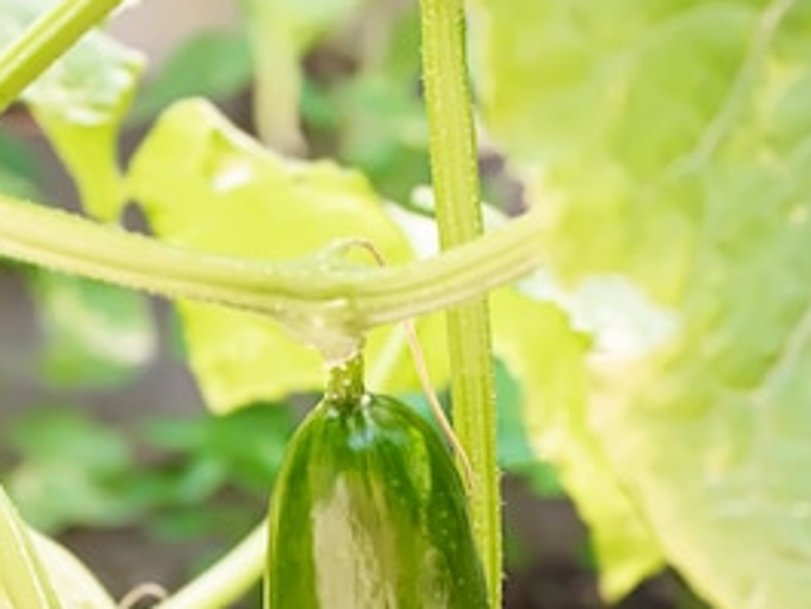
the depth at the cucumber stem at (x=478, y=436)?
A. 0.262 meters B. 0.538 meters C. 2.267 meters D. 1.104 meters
B
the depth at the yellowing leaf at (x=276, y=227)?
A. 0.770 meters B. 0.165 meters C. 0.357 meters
A
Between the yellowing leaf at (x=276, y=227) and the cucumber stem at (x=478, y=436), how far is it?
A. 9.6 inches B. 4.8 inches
A
